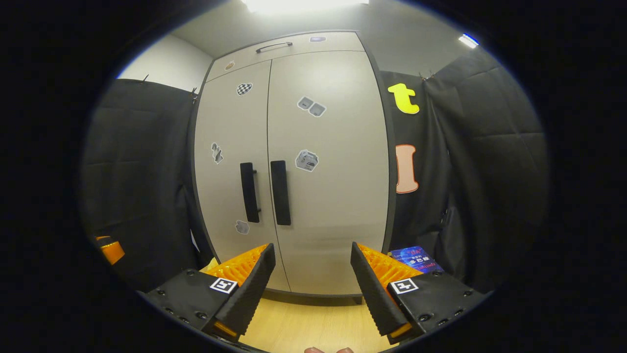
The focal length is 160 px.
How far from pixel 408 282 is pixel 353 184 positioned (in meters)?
0.258

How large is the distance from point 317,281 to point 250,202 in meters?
0.317

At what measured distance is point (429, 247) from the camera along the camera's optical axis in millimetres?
743

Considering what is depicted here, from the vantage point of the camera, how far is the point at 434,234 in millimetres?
742

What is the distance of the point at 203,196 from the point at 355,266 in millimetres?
448

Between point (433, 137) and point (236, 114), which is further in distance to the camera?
point (433, 137)

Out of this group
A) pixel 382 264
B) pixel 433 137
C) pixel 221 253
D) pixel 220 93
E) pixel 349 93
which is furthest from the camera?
pixel 433 137

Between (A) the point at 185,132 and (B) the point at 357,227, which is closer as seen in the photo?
(B) the point at 357,227

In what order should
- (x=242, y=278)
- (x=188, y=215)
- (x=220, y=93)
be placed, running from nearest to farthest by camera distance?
(x=242, y=278) → (x=220, y=93) → (x=188, y=215)

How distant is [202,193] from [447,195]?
112.5 centimetres

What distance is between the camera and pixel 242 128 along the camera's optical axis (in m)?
0.333

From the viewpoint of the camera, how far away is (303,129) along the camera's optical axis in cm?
31.3

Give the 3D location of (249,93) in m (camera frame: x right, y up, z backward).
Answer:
(-0.165, 0.248, -0.319)

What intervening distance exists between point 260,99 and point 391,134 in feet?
1.023

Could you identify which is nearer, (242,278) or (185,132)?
(242,278)

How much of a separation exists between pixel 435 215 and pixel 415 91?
96.1cm

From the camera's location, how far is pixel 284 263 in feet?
1.220

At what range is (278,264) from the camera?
0.376 metres

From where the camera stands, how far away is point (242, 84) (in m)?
0.318

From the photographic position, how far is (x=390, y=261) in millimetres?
102

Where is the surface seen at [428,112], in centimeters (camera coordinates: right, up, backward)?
(70.2, 47.7, -69.7)

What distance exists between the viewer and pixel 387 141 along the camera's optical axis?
290 mm

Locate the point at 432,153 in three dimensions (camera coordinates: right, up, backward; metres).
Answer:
(0.729, 0.190, -0.765)
